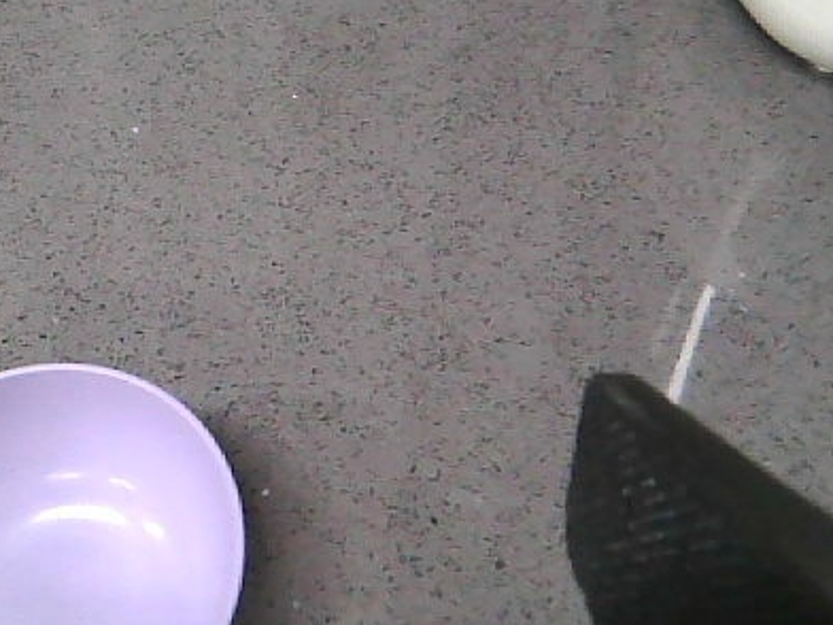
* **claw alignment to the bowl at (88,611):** 6.4cm left, 19.8cm down
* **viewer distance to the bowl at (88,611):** 36.5cm
